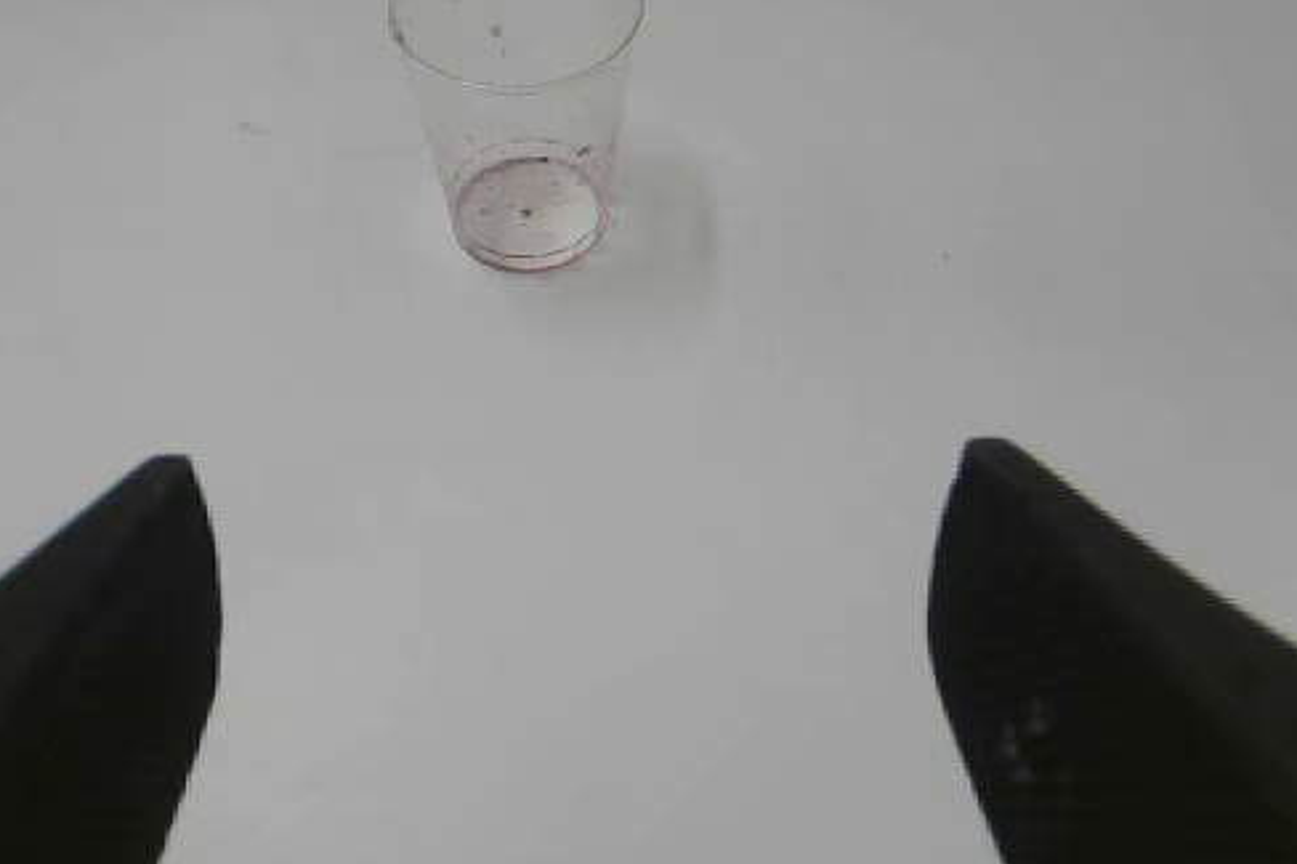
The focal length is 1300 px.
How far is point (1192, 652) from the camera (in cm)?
8.5
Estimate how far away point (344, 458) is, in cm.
38.4
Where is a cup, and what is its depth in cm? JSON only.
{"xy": [516, 22], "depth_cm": 41.7}
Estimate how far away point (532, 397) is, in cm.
39.6
